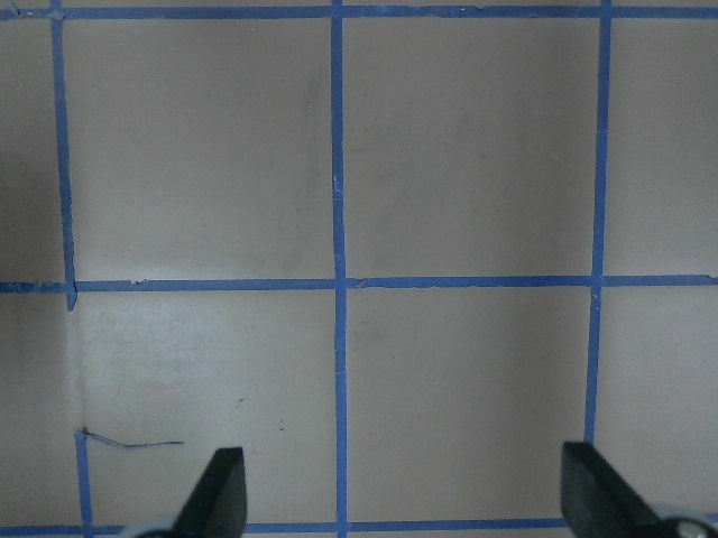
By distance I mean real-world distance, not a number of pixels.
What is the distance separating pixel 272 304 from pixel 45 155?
0.24 metres

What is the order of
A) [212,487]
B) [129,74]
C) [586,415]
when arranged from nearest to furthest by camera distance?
[212,487] → [129,74] → [586,415]

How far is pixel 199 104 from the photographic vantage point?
0.46 metres

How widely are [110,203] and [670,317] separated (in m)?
0.53

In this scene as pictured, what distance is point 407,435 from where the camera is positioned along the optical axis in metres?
0.50

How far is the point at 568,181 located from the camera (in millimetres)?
472

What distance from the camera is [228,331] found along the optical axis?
48.3 cm

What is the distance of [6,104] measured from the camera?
1.492 feet

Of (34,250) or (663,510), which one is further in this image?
(663,510)

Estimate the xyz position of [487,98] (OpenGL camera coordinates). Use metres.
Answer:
(0.112, 0.152, -0.462)

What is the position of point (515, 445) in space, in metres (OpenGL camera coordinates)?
(0.148, -0.170, -0.502)

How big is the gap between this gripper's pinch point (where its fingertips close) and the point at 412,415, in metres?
0.35

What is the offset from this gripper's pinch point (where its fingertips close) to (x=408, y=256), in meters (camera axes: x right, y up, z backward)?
(0.032, 0.070, -0.318)

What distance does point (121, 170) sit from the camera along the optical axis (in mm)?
464

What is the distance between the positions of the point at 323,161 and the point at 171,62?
6.18 inches

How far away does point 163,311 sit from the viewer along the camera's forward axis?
0.48 m

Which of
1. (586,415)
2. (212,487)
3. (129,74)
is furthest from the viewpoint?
(586,415)

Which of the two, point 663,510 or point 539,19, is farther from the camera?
point 663,510

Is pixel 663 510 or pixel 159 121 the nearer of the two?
pixel 159 121

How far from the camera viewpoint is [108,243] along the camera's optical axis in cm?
47.1

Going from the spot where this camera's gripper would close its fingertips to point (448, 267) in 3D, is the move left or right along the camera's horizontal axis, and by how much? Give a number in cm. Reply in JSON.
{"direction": "right", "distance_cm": 6.8}

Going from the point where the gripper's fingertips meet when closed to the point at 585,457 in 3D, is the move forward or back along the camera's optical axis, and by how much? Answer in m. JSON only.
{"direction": "back", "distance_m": 0.027}

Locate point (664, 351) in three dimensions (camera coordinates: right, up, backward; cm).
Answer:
(28.7, -7.8, -49.4)

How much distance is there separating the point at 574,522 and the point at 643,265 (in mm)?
409

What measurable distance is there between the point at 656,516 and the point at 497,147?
397mm

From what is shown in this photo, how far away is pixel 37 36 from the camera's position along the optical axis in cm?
44.8

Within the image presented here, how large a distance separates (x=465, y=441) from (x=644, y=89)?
14.25 inches
